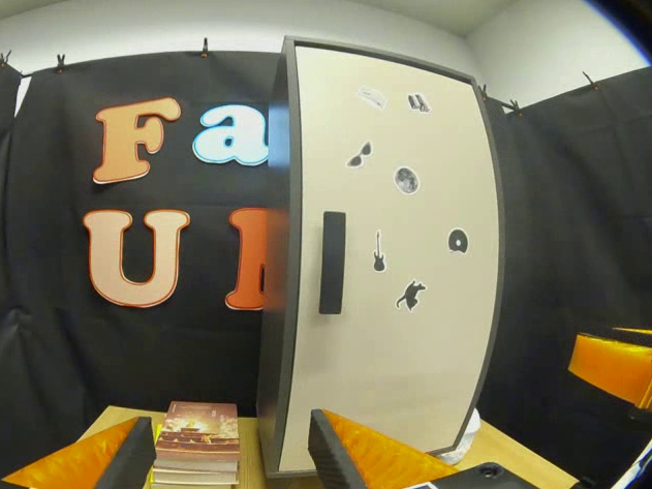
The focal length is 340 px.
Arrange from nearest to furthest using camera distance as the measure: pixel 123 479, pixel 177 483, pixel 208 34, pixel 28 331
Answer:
pixel 123 479 → pixel 177 483 → pixel 28 331 → pixel 208 34

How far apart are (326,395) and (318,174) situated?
37.5cm

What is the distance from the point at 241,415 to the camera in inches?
35.27

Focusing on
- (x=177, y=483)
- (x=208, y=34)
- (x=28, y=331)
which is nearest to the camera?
(x=177, y=483)

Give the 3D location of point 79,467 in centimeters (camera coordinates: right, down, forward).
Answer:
(-7.6, 8.8, 6.3)

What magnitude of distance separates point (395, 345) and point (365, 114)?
0.41m

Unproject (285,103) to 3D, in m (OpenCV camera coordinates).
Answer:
(-0.052, -0.270, 0.514)

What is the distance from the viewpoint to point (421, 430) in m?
0.51

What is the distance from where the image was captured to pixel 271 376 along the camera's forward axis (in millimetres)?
542

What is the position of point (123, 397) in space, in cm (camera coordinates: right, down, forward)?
(-60.6, 55.5, 78.8)

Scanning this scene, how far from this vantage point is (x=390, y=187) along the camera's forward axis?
1.623ft

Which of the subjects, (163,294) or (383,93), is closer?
(383,93)

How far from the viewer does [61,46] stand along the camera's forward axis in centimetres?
78.9

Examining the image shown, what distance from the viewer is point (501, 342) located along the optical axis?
3.312 feet

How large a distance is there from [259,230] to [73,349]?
0.75m

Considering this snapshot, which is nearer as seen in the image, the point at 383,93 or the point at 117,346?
the point at 383,93

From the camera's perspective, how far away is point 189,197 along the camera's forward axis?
0.91m

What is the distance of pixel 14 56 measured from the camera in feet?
2.25

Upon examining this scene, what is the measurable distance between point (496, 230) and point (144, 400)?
1.08 m

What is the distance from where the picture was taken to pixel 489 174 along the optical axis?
54.9 cm

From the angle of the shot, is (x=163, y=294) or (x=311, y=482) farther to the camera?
(x=163, y=294)

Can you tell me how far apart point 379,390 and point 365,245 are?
10.26 inches

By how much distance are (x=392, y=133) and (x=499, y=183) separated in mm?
235
